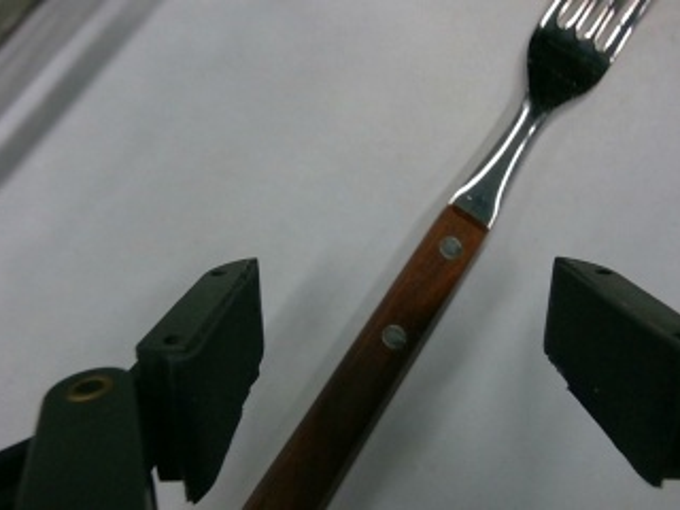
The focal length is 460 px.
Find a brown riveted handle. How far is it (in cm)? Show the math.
Pixel: (309, 468)
Edge pixels: (347, 355), (397, 388)
Apparent size = √((397 - 347)² + (388 - 355)²) = 60 px
Real size ≈ 1.5 cm
Depth = focal length × real size / apparent size = 460 × 1.5 / 60 = 11.5 cm
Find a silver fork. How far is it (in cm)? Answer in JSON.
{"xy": [583, 30], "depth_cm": 13.6}
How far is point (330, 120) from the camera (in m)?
0.13
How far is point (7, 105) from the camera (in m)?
0.13
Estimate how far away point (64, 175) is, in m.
0.13
